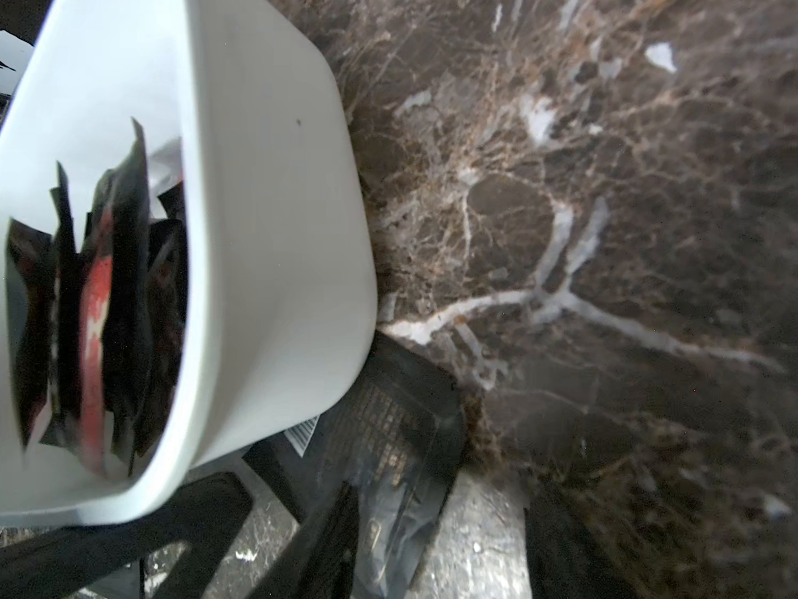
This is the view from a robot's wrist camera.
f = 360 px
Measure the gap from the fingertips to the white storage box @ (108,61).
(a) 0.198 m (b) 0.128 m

(a) 0.198 m

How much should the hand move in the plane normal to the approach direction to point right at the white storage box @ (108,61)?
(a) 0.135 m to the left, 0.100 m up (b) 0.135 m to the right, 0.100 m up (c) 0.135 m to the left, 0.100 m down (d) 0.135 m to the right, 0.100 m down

(a) 0.135 m to the left, 0.100 m up

